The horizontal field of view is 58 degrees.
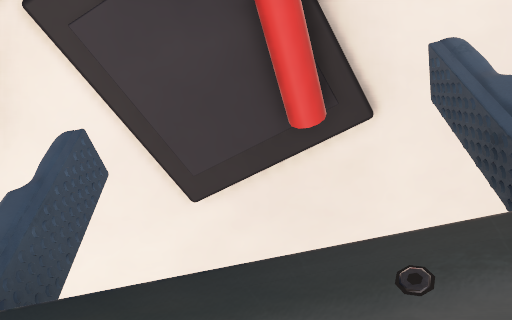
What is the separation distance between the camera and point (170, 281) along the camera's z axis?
0.07 meters

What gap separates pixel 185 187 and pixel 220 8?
0.327 feet

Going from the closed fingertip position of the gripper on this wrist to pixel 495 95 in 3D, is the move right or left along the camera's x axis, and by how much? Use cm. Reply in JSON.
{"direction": "right", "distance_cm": 5.5}

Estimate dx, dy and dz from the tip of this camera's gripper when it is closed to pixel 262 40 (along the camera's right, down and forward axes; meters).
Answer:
(0.003, -0.038, 0.054)

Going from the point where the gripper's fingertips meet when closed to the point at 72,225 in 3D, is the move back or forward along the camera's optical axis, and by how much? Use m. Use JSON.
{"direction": "back", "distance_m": 0.019}

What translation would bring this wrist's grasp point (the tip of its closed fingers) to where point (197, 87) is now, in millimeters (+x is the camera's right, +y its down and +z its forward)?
(-27, -19, 66)

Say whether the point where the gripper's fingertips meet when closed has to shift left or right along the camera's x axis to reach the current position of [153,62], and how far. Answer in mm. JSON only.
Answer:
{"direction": "left", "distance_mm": 46}

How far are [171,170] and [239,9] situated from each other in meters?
0.09

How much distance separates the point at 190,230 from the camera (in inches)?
11.02

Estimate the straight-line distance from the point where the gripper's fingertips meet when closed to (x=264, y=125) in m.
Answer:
0.08

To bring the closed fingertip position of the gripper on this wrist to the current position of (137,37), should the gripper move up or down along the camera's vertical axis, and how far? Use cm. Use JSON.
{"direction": "up", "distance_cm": 3.8}

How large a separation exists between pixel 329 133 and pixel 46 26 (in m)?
0.14

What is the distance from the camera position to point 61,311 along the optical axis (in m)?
0.07

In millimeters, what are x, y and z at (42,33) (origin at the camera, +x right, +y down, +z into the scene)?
(-96, -57, 210)

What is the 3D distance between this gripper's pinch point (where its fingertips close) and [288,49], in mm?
51

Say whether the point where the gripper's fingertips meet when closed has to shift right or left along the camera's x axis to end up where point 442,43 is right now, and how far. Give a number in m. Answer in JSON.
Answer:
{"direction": "right", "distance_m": 0.055}

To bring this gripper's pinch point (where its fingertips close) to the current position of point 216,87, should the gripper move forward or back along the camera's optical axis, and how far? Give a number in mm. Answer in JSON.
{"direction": "forward", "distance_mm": 66}

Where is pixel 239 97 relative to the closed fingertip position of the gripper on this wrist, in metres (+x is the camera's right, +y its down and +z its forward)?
(-0.008, -0.015, 0.069)

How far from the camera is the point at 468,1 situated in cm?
20.5

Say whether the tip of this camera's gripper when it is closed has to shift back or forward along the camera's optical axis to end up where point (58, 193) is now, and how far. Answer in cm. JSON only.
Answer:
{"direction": "back", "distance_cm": 2.2}
